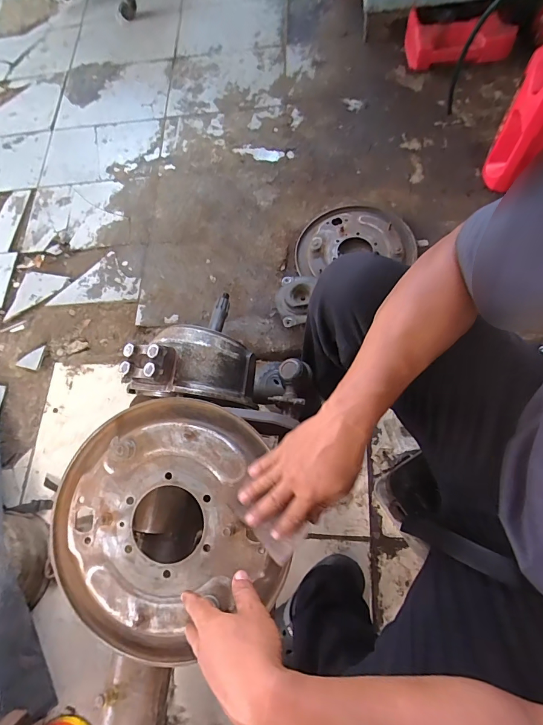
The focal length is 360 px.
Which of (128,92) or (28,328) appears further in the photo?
(128,92)

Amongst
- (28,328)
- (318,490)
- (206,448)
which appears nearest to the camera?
(318,490)

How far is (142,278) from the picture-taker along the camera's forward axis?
40.01 inches

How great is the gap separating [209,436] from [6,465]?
0.72 metres

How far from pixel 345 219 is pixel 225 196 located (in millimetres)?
358

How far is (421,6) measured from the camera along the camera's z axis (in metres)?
0.83

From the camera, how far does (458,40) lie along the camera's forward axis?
0.88 meters

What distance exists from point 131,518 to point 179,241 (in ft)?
2.65

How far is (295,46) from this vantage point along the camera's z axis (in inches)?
47.02

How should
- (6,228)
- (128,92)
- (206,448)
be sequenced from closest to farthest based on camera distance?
(206,448), (6,228), (128,92)

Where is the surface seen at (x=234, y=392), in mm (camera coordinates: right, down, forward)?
(-51, 46, 521)

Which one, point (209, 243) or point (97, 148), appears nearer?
point (209, 243)

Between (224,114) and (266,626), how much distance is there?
1350 mm

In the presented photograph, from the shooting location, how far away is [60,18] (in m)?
1.47

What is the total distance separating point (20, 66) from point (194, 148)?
799 millimetres

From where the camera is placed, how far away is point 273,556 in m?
0.40

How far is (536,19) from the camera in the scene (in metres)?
0.81

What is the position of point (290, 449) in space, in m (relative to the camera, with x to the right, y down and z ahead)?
(0.021, 0.096, 0.385)

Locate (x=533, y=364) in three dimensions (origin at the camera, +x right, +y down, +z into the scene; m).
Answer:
(0.319, 0.004, 0.431)

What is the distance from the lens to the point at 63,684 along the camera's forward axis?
68.0 centimetres

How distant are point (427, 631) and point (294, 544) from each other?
0.521 ft

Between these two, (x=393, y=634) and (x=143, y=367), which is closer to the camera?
(x=393, y=634)

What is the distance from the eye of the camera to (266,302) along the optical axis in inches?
37.02
